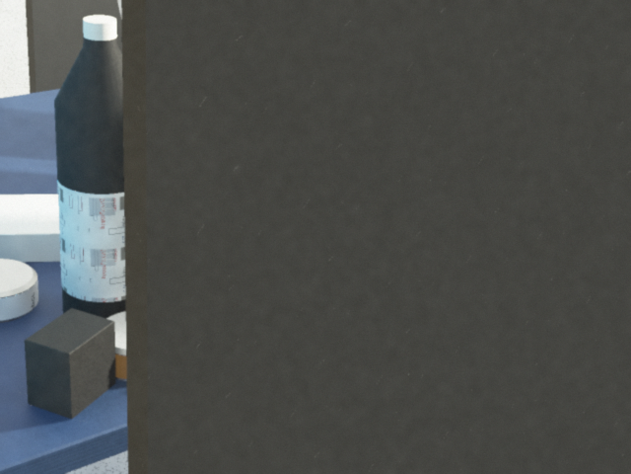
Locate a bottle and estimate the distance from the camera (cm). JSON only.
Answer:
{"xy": [92, 174], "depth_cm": 103.5}

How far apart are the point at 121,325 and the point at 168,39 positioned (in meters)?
0.640

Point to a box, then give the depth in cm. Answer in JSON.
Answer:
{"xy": [70, 362], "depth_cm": 95.4}

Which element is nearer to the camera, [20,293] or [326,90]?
[326,90]

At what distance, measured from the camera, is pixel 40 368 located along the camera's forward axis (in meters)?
0.970

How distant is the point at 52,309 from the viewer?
1.154 metres

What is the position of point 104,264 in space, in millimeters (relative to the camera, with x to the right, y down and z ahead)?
(-205, 26, 1075)

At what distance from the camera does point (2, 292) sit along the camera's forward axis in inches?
43.67

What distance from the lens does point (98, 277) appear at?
1.081 meters

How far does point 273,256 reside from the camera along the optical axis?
54.1 centimetres

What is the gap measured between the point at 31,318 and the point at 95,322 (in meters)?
0.163

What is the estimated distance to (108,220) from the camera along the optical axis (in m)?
1.057

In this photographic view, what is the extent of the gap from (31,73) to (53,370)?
190.3 cm

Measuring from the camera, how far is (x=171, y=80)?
467 millimetres

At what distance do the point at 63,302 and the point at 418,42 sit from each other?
669 millimetres

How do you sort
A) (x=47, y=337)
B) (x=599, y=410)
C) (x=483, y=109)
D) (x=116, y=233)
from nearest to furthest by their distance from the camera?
(x=483, y=109) < (x=599, y=410) < (x=47, y=337) < (x=116, y=233)

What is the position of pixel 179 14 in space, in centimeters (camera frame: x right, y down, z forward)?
(-5.6, -9.2, 45.7)

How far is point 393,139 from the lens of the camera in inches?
22.16

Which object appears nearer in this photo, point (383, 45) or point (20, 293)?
point (383, 45)
